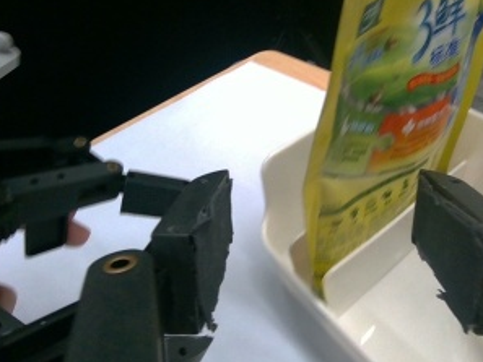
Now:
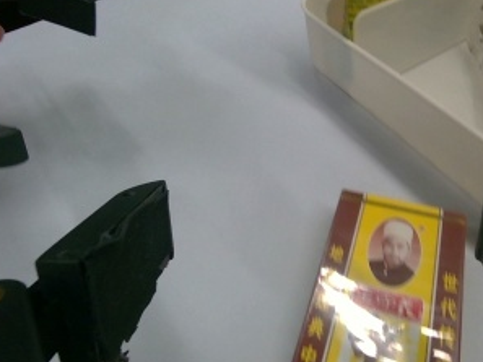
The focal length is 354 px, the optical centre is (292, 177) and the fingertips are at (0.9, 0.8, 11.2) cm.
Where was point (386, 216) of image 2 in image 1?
out of view
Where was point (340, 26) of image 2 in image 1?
[309, 278]
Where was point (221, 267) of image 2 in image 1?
out of view
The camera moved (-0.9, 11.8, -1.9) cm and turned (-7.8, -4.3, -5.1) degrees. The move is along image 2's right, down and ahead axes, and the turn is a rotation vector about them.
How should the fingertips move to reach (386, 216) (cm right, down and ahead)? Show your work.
In image 1: out of view, so can't triangulate
Depth by eye ≈ 16.6 cm
Right of the camera = (x - centre x) × depth / focal length = (386 - 292) × 16.6 / 354 = 4.4 cm
Down from the camera = (y - centre y) × depth / focal length = (216 - 177) × 16.6 / 354 = 1.8 cm
From the fingertips = (right, down, depth) - fingertips = (4.4, 1.8, 16.6) - (0.9, 0.8, 11.2) = (3.5, 1.0, 5.4) cm
Between the fingers? no
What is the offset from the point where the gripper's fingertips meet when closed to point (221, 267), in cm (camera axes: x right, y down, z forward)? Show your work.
In image 1: out of view, so can't triangulate
Depth by eye ≈ 18.3 cm
Right of the camera = (x - centre x) × depth / focal length = (221 - 292) × 18.3 / 354 = -3.7 cm
Down from the camera = (y - centre y) × depth / focal length = (267 - 177) × 18.3 / 354 = 4.7 cm
From the fingertips = (right, down, depth) - fingertips = (-3.7, 4.7, 18.3) - (0.9, 0.8, 11.2) = (-4.6, 3.9, 7.1) cm
Between the fingers? no
